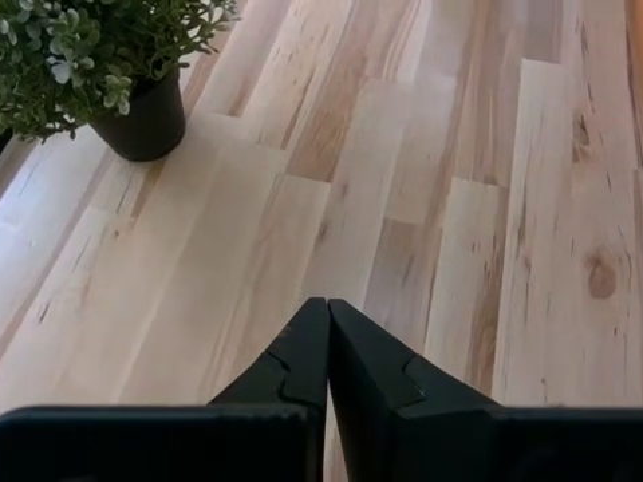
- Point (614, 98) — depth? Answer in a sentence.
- Its depth is about 38.7 centimeters.
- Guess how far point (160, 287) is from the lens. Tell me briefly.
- 30.1 centimeters or so.
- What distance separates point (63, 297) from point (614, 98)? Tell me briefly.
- 47.3 centimeters or so.
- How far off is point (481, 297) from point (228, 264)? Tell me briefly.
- ~17.8 centimeters
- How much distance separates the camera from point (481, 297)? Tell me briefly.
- Maybe 30.3 centimeters.
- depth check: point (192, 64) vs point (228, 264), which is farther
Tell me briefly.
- Probably point (192, 64).
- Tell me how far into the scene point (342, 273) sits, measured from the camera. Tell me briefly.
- 30.9 centimeters or so.
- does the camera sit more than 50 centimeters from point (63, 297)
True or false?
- false
